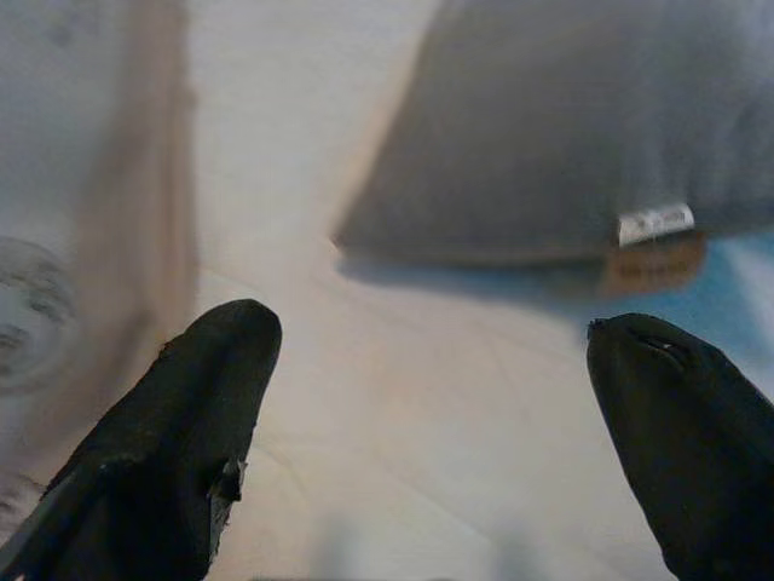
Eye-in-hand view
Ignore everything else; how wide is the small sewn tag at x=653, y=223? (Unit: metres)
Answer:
0.014 metres
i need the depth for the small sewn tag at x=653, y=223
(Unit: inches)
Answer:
8.9 inches
